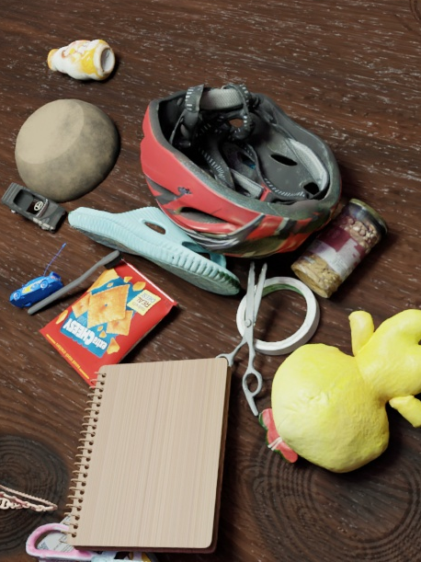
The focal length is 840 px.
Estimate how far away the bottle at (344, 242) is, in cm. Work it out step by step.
Opposite edges: (374, 209), (307, 285)
True span parallel to the image plane: about 11.5 cm
Apparent span = sqrt((374 - 307)^2 + (285 - 209)^2) = 101 px
Distance from the camera = focal length * true span / apparent span = 840 * 11.5 / 101 = 95.6 cm
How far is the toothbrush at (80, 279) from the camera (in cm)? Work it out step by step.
Opposite edges: (29, 314), (120, 252)
True span parallel to the image plane: about 14.6 cm
Apparent span = sqrt((120 - 29)^2 + (314 - 252)^2) = 110 px
Distance from the camera = focal length * true span / apparent span = 840 * 14.6 / 110 = 111.5 cm
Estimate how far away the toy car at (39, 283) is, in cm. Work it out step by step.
Opposite edges: (9, 299), (66, 244)
True span parallel to the image plane: about 10.8 cm
Apparent span = sqrt((66 - 9)^2 + (299 - 244)^2) = 79 px
Distance from the camera = focal length * true span / apparent span = 840 * 10.8 / 79 = 114.8 cm
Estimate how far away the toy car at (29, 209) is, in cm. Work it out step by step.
Opposite edges: (5, 190), (60, 223)
True span parallel to the image plane: about 9.2 cm
Apparent span = sqrt((60 - 5)^2 + (223 - 190)^2) = 64 px
Distance from the camera = focal length * true span / apparent span = 840 * 9.2 / 64 = 120.7 cm
